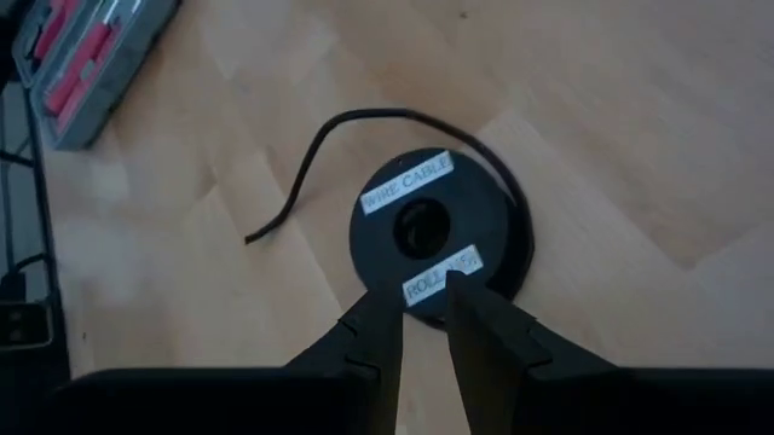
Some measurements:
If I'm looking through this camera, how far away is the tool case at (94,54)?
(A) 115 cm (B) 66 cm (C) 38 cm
C

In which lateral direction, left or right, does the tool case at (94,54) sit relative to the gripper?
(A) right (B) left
B

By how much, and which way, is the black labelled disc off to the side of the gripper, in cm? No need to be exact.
Right: 1 cm

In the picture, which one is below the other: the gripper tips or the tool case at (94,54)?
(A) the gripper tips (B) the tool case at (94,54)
A

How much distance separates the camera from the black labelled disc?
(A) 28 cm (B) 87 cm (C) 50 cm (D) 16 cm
D

